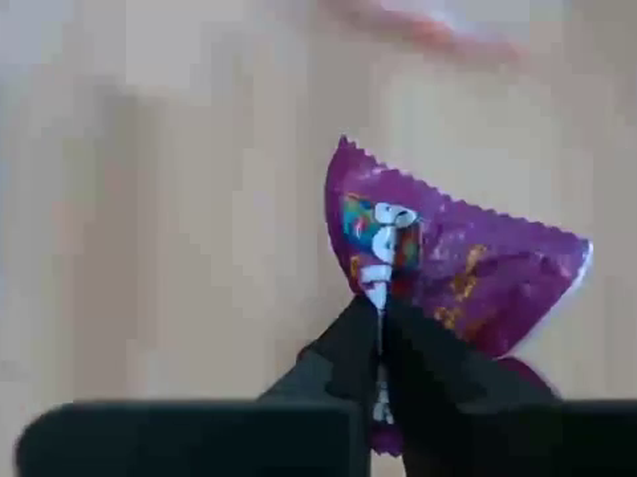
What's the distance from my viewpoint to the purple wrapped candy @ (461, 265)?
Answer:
Looks like 10.5 centimetres.
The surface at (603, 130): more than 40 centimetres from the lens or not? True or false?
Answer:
false
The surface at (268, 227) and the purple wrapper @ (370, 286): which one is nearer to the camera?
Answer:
That would be the purple wrapper @ (370, 286).
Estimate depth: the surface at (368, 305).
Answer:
The depth is 9.5 centimetres.
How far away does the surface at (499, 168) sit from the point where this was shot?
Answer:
I'd say 21.1 centimetres.
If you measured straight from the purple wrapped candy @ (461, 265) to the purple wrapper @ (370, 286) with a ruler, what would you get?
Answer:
approx 2.4 centimetres
